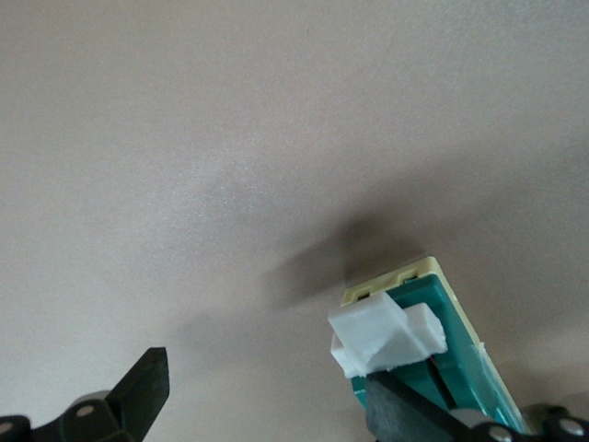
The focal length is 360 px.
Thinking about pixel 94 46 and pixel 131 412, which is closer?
pixel 131 412

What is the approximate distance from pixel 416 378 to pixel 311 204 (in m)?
0.08

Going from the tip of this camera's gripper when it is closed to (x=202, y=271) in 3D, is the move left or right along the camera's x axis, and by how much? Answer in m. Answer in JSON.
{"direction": "left", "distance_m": 0.040}

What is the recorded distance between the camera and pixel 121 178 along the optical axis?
189 millimetres

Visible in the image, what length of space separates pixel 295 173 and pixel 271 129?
2.2 centimetres

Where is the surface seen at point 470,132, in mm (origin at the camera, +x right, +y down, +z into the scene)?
(66, -34, 134)

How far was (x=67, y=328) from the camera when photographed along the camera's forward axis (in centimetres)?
24.6

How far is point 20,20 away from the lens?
0.18 m

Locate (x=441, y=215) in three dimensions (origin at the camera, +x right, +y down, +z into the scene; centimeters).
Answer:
(6.0, -0.3, 14.7)

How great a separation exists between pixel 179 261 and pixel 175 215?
0.03 m

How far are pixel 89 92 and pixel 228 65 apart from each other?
7.9cm

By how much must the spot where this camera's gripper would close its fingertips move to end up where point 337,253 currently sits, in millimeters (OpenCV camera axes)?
(30, -45, 3)

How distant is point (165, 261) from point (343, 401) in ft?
0.41

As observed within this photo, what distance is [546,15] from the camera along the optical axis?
117 mm

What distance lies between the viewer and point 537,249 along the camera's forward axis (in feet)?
0.46

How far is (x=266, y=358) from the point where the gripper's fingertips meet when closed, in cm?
4.1

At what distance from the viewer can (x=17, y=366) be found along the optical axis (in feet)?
0.92

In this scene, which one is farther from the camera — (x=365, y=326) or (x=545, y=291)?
(x=545, y=291)

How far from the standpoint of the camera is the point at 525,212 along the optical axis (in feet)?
0.45

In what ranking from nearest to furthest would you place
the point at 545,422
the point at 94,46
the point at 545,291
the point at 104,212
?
the point at 545,422
the point at 545,291
the point at 94,46
the point at 104,212

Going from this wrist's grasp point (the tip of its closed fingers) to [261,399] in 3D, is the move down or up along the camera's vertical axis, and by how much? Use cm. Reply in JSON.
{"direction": "down", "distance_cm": 4.6}

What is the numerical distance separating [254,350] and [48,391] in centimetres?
20.0

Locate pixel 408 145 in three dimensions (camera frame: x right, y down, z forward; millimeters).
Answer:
(45, -31, 142)

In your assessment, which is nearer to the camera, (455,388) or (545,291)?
(455,388)

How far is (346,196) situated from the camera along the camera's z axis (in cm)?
15.6

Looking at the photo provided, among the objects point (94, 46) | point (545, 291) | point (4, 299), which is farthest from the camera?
point (4, 299)

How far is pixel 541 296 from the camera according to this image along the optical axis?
0.479 feet
